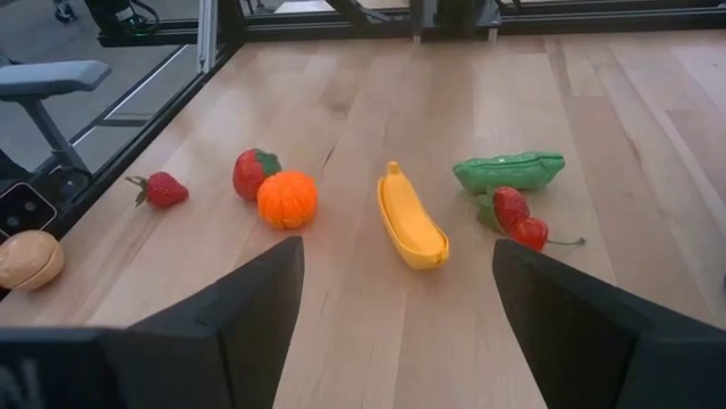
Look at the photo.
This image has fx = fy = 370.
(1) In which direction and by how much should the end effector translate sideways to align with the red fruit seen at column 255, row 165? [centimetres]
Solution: left: 10.7
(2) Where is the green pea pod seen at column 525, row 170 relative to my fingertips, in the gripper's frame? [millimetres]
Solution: right: 126 / down: 27 / forward: 203
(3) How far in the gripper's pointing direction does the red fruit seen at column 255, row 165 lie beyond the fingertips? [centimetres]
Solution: 22.7
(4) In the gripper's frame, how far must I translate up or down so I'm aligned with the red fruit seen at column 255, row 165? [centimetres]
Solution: down: 2.9
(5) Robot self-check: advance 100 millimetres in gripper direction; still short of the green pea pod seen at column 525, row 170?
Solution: yes
